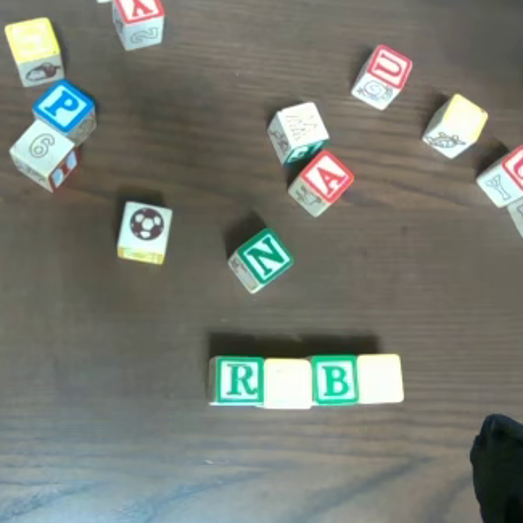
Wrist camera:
grip width for the pale block at <288, 372> ... 3.0 centimeters
true width of the blue-bordered cube at <63, 108> ... 3.8 centimeters
